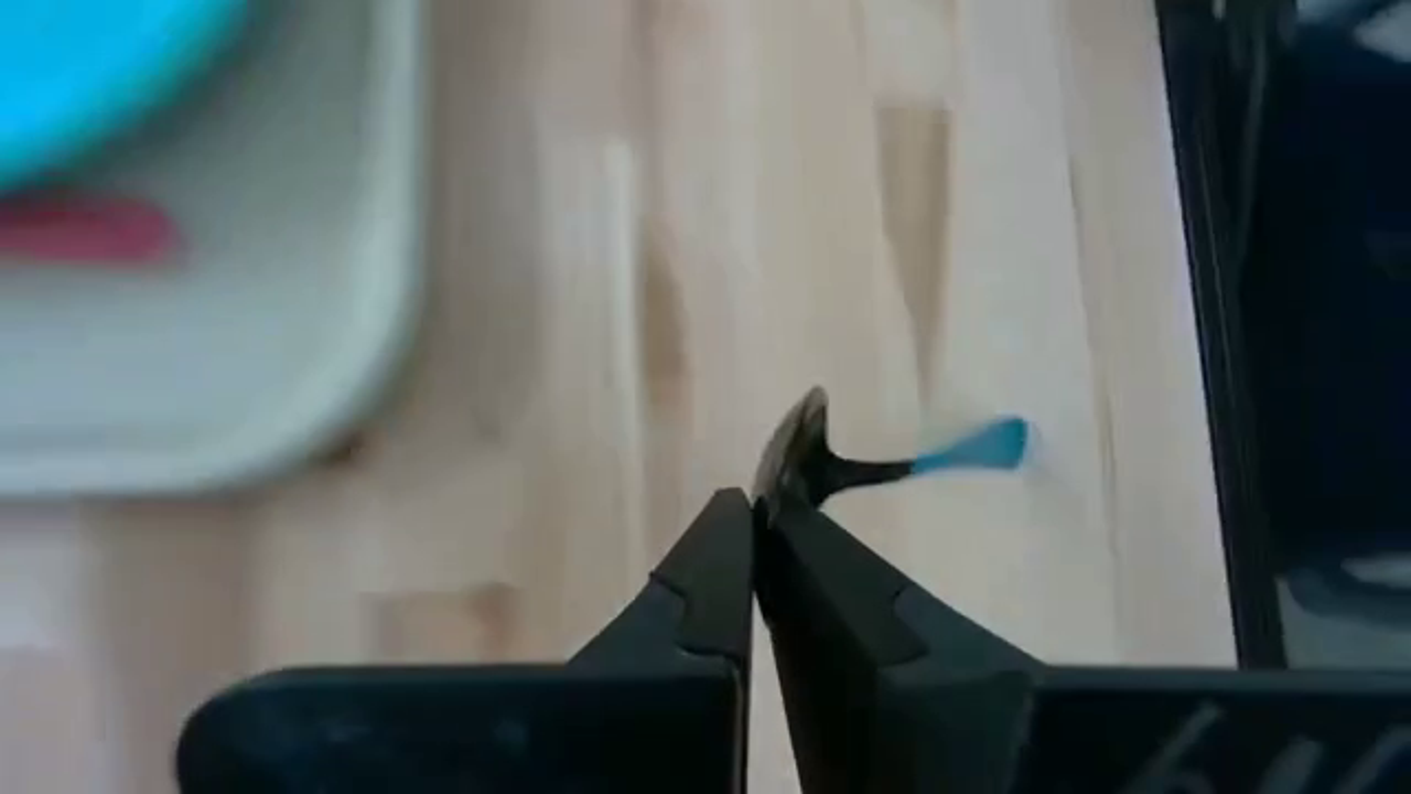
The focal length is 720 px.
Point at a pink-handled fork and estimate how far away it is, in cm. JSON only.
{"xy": [78, 228], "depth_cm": 21.6}
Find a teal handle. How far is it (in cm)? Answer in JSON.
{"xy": [971, 451], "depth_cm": 26.6}
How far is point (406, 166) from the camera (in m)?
0.235
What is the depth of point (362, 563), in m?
0.224
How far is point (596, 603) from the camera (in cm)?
23.7
